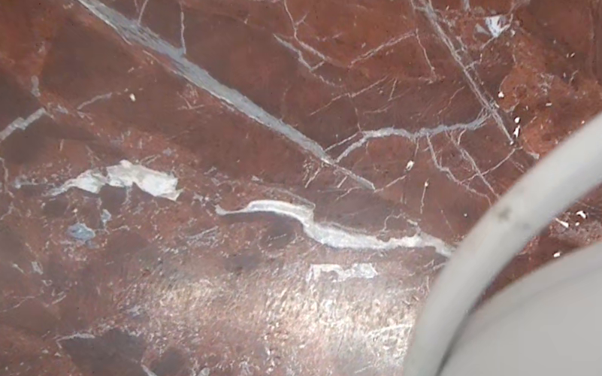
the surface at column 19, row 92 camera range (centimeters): 25.8
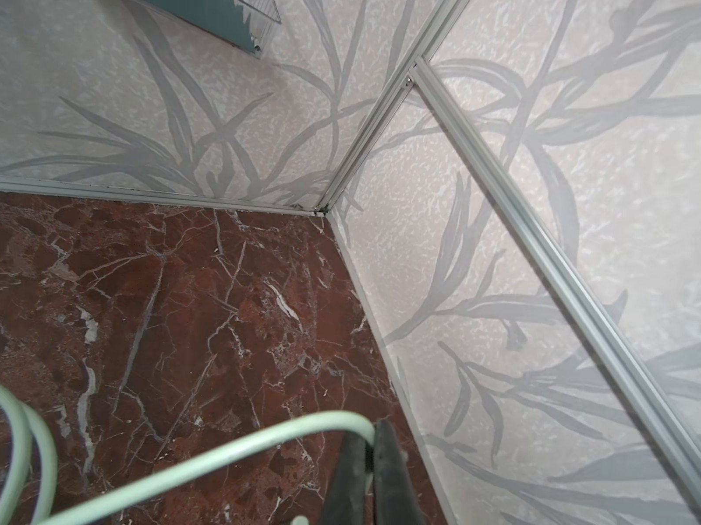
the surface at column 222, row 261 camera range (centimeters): 57.3
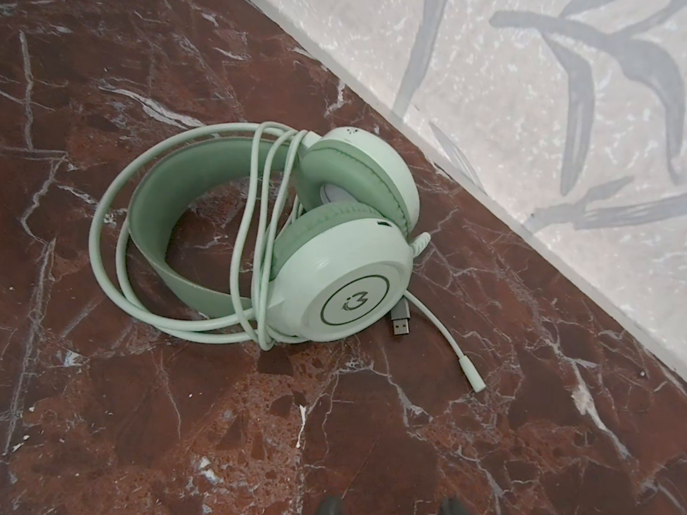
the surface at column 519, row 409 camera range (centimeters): 30.6
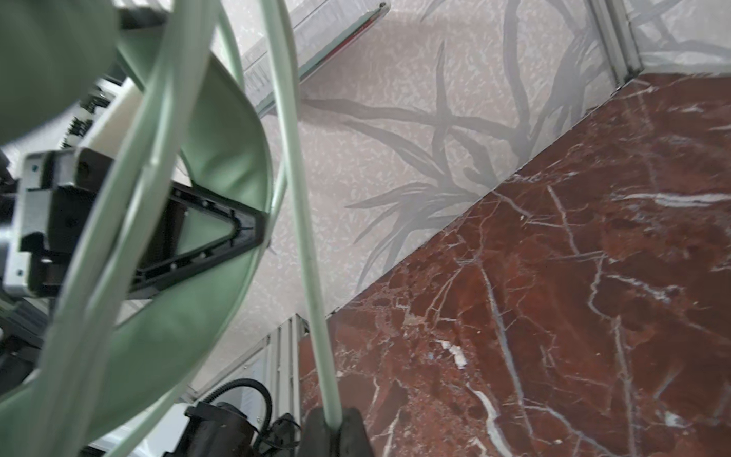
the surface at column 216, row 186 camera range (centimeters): 17.7
